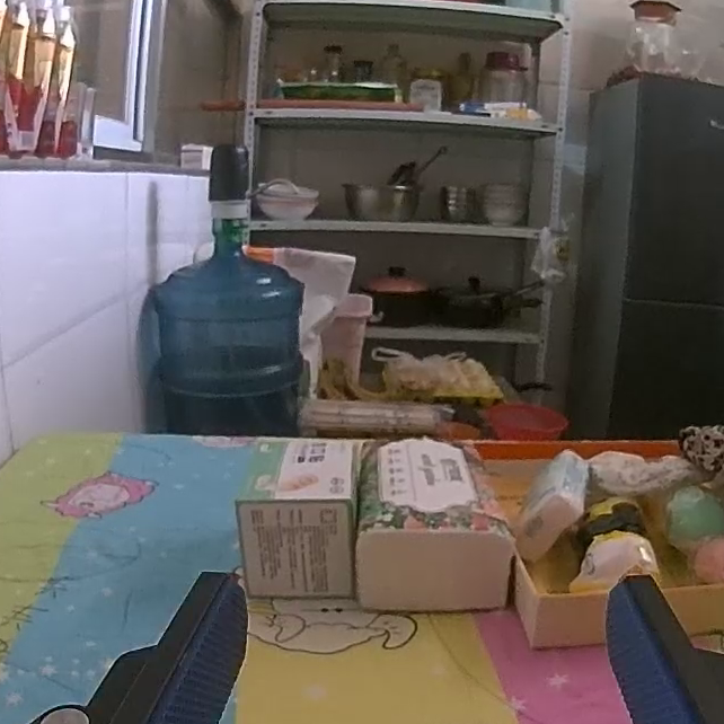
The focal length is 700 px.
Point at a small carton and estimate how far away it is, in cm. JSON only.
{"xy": [298, 528], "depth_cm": 37.9}
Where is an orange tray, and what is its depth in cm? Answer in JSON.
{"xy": [715, 615], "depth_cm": 36.5}
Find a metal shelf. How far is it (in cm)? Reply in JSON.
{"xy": [413, 194], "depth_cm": 227.7}
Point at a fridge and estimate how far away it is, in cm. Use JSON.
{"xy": [682, 254], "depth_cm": 210.4}
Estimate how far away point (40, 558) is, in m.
0.404
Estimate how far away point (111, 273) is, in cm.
92.0
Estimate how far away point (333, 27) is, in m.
2.209
